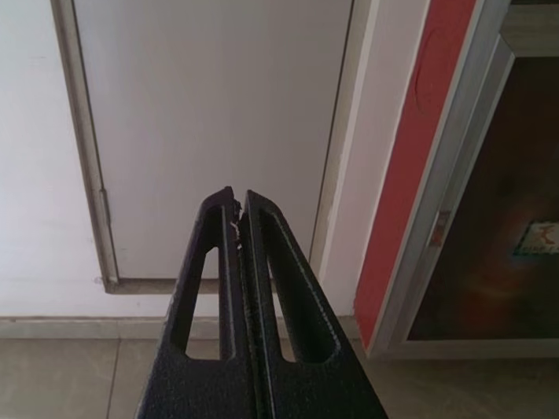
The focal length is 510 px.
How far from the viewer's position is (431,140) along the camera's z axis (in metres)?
0.94

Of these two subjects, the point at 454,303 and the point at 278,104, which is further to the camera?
the point at 454,303

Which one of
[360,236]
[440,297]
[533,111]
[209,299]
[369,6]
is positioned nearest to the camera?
[533,111]

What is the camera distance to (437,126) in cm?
91.7

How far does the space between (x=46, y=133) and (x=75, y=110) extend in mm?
80

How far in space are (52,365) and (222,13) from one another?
1021 millimetres

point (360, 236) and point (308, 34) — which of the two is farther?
point (360, 236)

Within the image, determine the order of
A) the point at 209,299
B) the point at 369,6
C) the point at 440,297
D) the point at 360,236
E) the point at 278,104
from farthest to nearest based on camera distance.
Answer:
1. the point at 209,299
2. the point at 360,236
3. the point at 440,297
4. the point at 278,104
5. the point at 369,6

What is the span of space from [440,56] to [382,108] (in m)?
0.18

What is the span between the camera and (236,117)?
1.08 meters

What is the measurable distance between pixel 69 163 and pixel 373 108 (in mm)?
645

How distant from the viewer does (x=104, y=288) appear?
4.339 feet

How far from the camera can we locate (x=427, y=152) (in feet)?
3.15

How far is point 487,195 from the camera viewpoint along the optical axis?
100.0 centimetres

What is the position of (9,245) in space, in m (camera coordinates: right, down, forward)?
(-0.677, 0.090, 1.207)

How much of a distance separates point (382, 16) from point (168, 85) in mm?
413

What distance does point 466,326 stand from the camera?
1.25 meters

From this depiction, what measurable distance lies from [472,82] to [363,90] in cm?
23.3

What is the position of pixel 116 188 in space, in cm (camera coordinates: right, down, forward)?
(-37.9, -5.1, 116.4)

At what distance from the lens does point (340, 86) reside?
107.3cm

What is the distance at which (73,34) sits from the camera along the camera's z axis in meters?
0.94

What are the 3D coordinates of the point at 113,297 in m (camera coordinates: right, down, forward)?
(-0.453, 0.241, 1.355)

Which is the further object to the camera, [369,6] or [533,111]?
[369,6]
